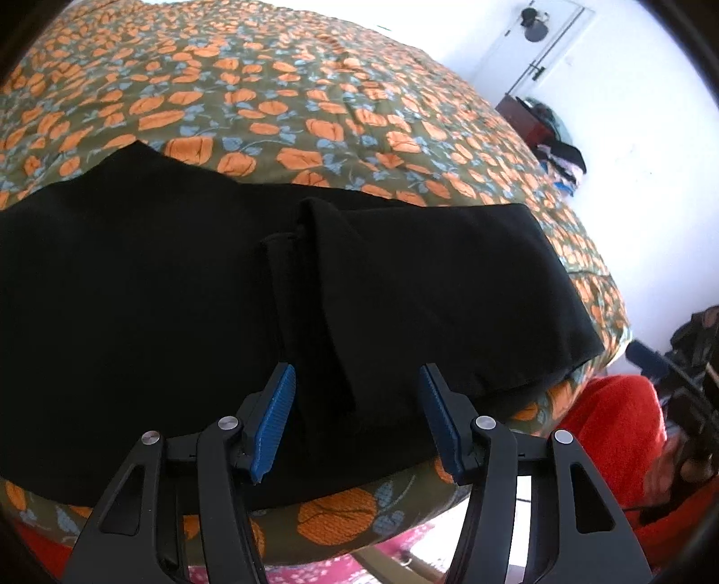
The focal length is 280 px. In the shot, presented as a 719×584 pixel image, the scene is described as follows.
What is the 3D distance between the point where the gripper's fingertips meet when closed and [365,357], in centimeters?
0.9

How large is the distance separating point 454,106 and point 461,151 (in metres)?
0.293

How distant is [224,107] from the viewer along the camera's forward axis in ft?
0.778

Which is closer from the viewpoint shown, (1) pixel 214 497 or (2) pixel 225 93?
(1) pixel 214 497

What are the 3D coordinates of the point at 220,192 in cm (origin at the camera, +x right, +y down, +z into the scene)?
(-9.3, -7.2, 16.4)

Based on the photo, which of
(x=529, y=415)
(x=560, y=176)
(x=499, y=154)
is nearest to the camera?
(x=529, y=415)

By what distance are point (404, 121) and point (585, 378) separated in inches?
16.97

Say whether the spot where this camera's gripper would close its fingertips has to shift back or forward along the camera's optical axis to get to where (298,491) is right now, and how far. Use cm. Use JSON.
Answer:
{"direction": "back", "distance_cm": 2.1}

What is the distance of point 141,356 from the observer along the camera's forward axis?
0.105m

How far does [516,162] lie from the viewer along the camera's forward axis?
1.715 ft

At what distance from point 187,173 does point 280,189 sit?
0.075 m

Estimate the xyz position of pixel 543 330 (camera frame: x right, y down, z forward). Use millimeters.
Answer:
(133, 24, 162)

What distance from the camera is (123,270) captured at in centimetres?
11.7

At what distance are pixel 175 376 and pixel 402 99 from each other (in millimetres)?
521

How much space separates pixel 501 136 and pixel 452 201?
1.739 feet

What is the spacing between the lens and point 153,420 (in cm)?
9.6

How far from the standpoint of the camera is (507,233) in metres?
0.201

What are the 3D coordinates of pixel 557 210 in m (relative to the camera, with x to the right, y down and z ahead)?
(0.466, -0.201, 0.493)

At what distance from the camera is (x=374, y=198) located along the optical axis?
0.209 meters

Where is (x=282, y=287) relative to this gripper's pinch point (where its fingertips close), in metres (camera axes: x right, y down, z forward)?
(-0.038, -0.040, 0.012)

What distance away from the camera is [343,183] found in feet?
0.737

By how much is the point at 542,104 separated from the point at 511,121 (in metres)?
0.418

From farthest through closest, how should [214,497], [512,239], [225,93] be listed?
[225,93]
[512,239]
[214,497]

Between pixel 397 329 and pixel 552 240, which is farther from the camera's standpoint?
pixel 552 240

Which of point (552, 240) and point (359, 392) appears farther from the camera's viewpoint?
point (552, 240)

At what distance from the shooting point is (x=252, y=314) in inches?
5.31

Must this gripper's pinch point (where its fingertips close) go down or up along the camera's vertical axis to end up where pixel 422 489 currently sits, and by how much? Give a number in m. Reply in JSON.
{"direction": "down", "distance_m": 0.075}
